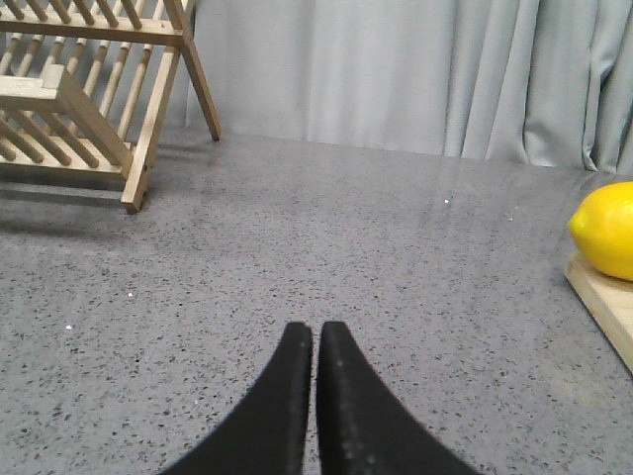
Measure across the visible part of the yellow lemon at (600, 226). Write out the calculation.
Actual size ≈ 5.2 cm
Opposite edges: (600, 189), (600, 270)
Apparent size = 270 - 189 = 81 px
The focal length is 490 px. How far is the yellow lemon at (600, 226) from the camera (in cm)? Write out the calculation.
Distance from the camera = focal length * actual size / apparent size = 490 * 5.2 / 81 = 31.5 cm
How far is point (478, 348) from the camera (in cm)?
27.6
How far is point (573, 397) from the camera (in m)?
0.24
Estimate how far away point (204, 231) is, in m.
0.39
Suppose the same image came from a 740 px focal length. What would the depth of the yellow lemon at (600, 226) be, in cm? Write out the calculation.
Distance from the camera = focal length * actual size / apparent size = 740 * 5.2 / 81 = 47.5 cm
